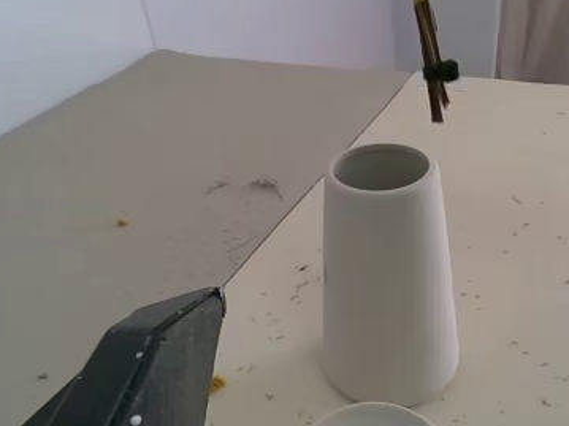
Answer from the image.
How far away from the viewer does pixel column 387, row 182 sit? Answer: 0.323 m
Camera-to-pixel column 404, row 97 range? Answer: 0.731 m
pixel column 397, row 105 or pixel column 27, row 382 nearer to camera Answer: Pixel column 27, row 382
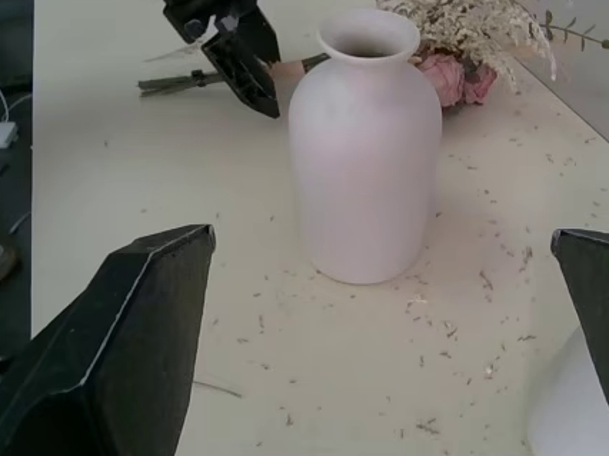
How far away from the viewer does pixel column 202, row 193 sit? Answer: 0.375 m
Camera-to-pixel column 476, row 56 range? Answer: 0.377 m
pixel column 403, row 139 or pixel column 442, row 39 nearer to camera Answer: Pixel column 403, row 139
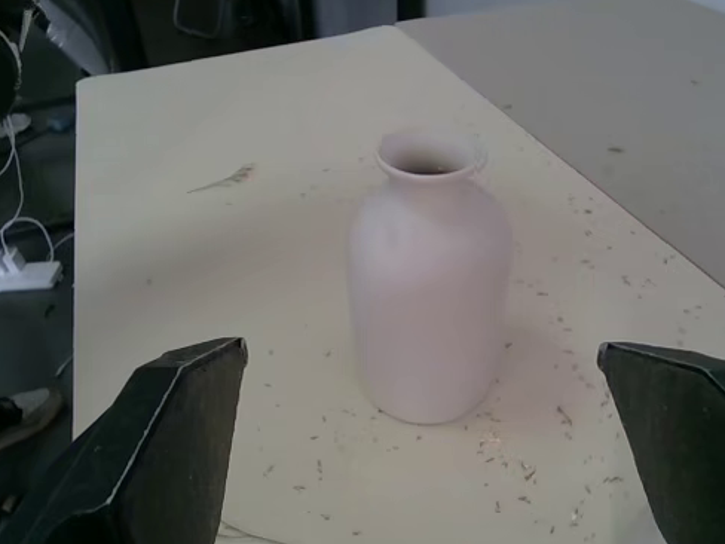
How far away from the viewer does pixel column 486, row 384 sit? Answer: 0.302 m
Camera-to-pixel column 590, row 153 range? Answer: 0.511 m
pixel column 55, row 468 or pixel column 83, row 121 nearer to camera Answer: Pixel column 55, row 468
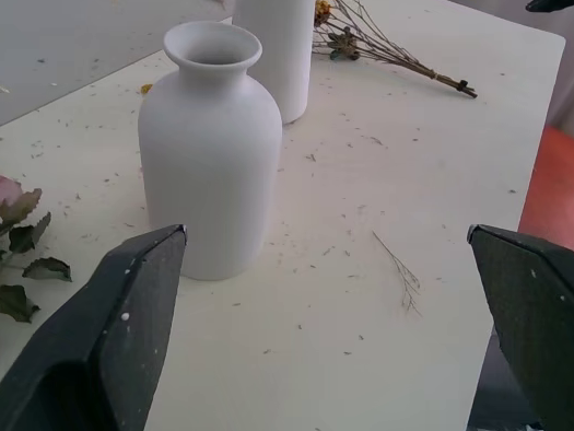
How far away from the viewer does pixel column 434, row 175 sit? Answer: 0.379 m
Camera-to-pixel column 409, row 147 range? Answer: 0.402 m
pixel column 222, row 255 or pixel column 320, row 213 nearer to camera Answer: Pixel column 222, row 255
